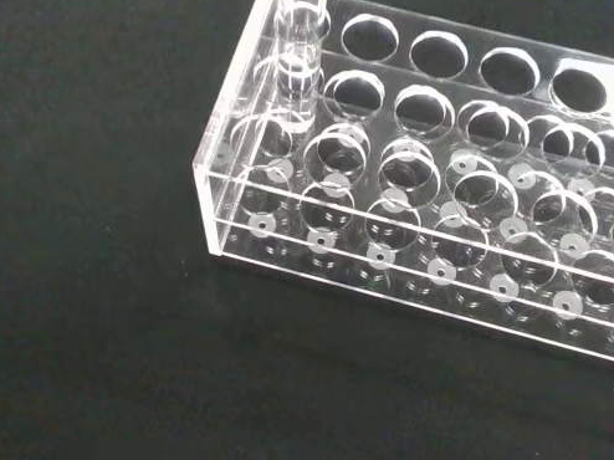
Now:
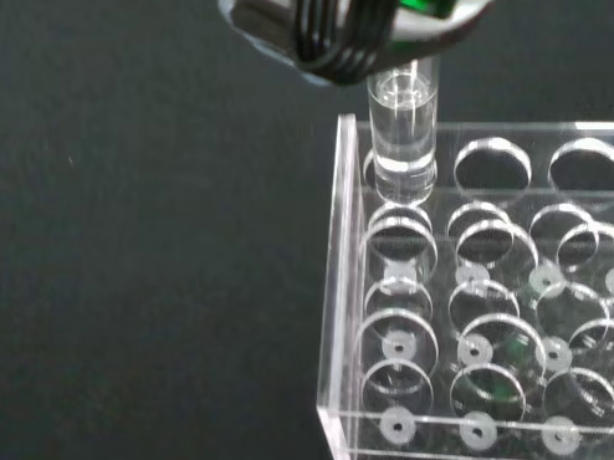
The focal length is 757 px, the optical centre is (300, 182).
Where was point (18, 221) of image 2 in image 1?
out of view
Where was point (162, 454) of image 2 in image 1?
[68, 193]
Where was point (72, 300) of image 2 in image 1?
[24, 68]
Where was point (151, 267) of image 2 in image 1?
[93, 59]
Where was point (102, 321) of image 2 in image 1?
[44, 89]
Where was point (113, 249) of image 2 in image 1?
[66, 38]
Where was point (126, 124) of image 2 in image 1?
out of view
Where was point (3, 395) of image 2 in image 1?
out of view
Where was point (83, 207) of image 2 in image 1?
out of view
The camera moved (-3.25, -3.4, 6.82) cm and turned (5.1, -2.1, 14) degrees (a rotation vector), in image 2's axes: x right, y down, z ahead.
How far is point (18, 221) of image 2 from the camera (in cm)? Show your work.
Match in image 1: out of view, so can't triangulate
Depth ≈ 29.7 cm
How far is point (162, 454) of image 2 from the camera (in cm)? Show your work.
Match in image 1: (68, 193)
Lens distortion: small
With the camera's turn undone = (68, 193) rotated by (-5.1, 2.1, -14) degrees = (114, 312)
Disparity in y = 312 - 454 = -142 px
Pixels from centre = 312 - 182 = 130 px
Depth = (focal length × move down - pixels from centre × move ahead) / disparity = (757 × (-3.4) - 130 × 6.82) / (-142) = (-2573.8 - 886.6) / (-142) = -3460.4 / (-142) = 24.4 cm
